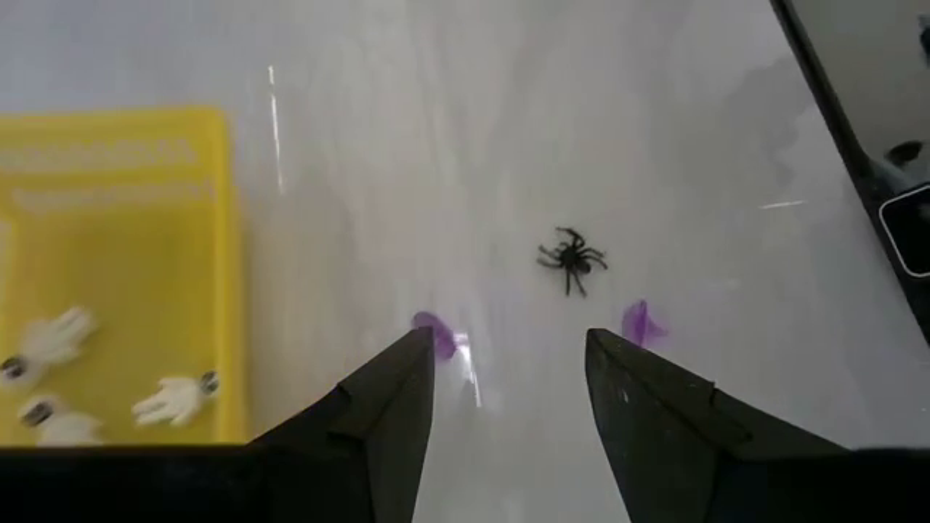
Distance of the black spider at x=571, y=260 from the gripper fingertips (millimetres)? No need to be exact. 128 mm
